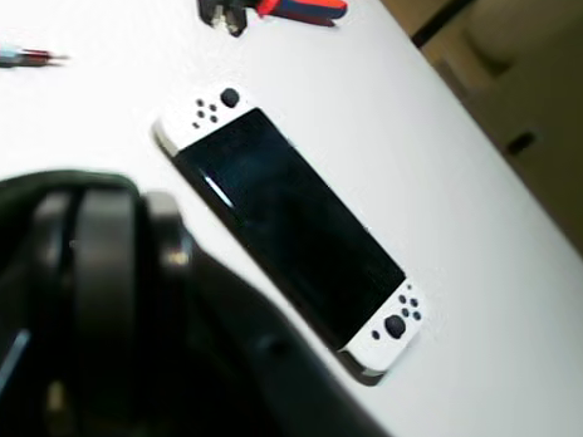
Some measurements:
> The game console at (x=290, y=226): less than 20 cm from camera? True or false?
False
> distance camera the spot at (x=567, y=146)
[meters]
Approximately 2.028 m.
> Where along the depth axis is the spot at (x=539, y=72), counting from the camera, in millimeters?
Approximately 2085 mm.
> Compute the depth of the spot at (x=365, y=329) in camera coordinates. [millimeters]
The camera is 494 mm from the spot at (x=365, y=329).
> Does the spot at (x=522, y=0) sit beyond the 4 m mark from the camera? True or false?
False
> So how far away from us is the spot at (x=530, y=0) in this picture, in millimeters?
Roughly 2622 mm from the viewpoint.
